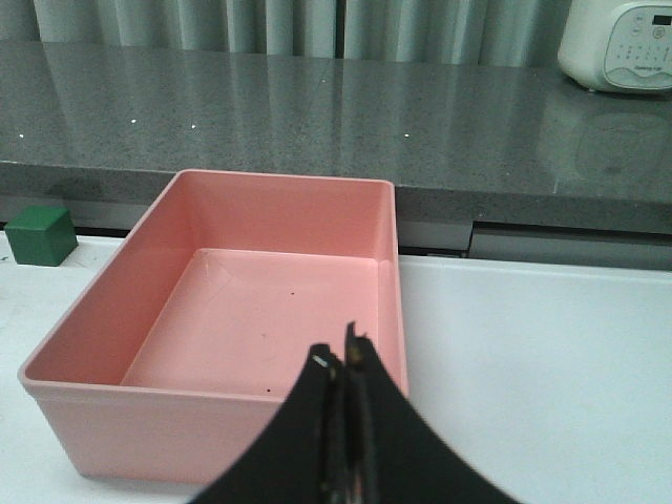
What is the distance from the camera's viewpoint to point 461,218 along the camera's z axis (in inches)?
23.61

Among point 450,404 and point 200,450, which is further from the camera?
point 450,404

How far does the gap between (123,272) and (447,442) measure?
29.8 centimetres

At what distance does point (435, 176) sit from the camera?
0.608 metres

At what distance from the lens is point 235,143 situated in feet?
2.216

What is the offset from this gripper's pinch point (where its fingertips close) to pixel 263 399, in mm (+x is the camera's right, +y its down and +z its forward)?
(-44, 62, 190)

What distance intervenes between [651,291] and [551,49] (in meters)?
0.697

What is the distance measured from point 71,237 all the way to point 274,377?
0.324 meters

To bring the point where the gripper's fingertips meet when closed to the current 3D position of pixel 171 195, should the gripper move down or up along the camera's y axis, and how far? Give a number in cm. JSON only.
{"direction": "up", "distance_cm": 7.8}

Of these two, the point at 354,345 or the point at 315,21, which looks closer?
the point at 354,345

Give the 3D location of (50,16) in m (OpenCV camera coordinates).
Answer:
(-0.604, -0.480, 1.119)

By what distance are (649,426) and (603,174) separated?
12.42 inches

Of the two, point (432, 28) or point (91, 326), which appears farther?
point (432, 28)

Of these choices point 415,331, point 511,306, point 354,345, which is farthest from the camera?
point 511,306

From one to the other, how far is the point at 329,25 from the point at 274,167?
591 mm

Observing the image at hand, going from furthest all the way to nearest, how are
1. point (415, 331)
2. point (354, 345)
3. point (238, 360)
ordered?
point (415, 331), point (238, 360), point (354, 345)

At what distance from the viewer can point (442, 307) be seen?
0.543 m

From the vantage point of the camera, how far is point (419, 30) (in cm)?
108.0

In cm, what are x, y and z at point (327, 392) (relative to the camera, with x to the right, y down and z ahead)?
(-0.1, 2.7, 9.1)

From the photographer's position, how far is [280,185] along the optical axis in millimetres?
569

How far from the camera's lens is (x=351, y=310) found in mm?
531

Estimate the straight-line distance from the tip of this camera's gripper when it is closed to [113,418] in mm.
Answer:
265

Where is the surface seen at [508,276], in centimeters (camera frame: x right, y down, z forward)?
(20.2, 4.2, 59.4)

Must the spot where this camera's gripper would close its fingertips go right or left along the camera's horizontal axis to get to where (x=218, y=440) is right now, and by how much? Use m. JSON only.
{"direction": "left", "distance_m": 0.076}

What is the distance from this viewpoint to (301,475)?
0.221 ft

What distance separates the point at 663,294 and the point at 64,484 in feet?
1.967

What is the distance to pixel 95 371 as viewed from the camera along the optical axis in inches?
15.72
